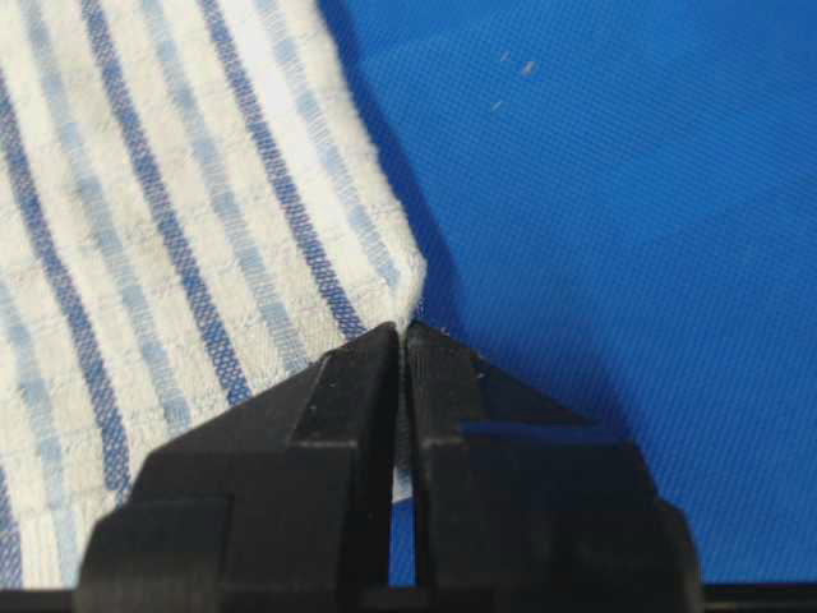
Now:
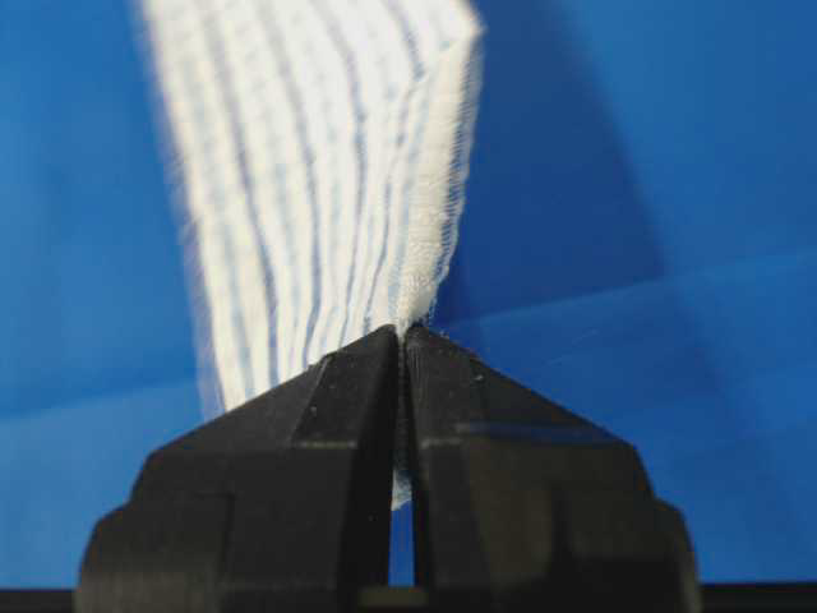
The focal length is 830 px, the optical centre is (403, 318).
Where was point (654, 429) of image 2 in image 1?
[667, 173]
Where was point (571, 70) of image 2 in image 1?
out of view
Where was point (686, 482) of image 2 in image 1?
[723, 243]
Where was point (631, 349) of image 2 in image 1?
[620, 60]
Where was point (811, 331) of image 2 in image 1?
out of view
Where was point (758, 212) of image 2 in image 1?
out of view
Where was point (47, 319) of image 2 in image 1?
out of view
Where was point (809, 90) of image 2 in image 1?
out of view
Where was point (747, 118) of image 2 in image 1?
out of view
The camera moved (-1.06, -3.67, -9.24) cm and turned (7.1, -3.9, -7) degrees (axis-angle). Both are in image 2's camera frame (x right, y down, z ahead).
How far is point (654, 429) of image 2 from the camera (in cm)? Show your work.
In image 1: (667, 173)
Lens distortion: small
Corrected for the turn = (667, 173) rotated by (-7.1, 3.9, 7) degrees = (737, 312)
Disparity in y = 312 - 429 = -117 px
Pixels from centre = 312 - 318 = -6 px
Depth = (focal length × move down - pixels from centre × move ahead) / disparity = (830 × (-3.67) - (-6) × (-9.24)) / (-117) = (-3046.1 - 55.44) / (-117) = -3101.54 / (-117) = 26.5 cm
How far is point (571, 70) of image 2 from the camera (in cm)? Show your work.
In image 1: out of view, so can't triangulate
Depth ≈ 30.9 cm
